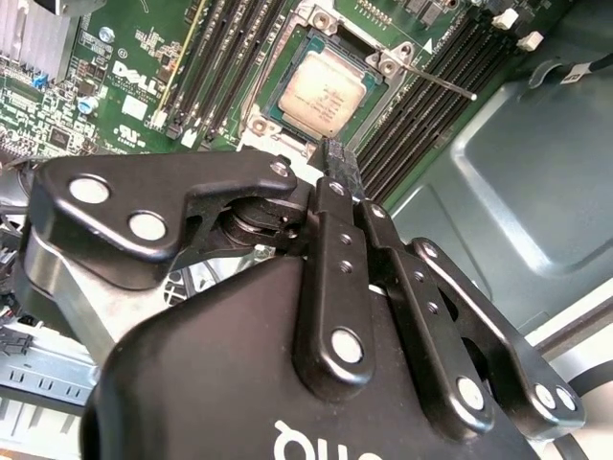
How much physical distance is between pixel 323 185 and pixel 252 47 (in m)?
0.132

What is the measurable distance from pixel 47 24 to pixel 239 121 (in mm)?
113

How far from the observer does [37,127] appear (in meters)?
0.245

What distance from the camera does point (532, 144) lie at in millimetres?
202

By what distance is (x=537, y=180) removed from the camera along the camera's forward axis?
7.42 inches

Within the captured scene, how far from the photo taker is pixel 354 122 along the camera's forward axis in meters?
0.246

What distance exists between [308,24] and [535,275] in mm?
174

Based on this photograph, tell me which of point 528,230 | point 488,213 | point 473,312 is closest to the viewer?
point 473,312

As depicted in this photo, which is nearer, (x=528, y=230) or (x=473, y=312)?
(x=473, y=312)

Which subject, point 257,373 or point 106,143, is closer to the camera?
point 257,373

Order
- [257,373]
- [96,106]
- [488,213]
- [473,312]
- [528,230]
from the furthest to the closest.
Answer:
[96,106]
[488,213]
[528,230]
[473,312]
[257,373]

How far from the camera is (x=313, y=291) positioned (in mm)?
77

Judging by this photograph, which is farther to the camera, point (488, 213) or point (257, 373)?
point (488, 213)

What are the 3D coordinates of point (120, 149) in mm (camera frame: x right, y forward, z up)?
(-125, 256, 54)

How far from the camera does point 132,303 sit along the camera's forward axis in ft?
0.233

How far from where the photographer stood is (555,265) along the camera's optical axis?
6.27 inches

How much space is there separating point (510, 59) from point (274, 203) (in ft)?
0.646

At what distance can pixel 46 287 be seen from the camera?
0.075 m

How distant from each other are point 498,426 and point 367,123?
20.2 centimetres

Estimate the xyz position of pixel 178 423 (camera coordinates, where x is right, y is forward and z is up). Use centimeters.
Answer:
(-1.7, 5.0, -2.6)

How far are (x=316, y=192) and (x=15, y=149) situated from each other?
0.241m

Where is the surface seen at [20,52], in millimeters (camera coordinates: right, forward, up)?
(-157, 207, 97)

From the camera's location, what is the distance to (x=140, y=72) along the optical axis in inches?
8.92
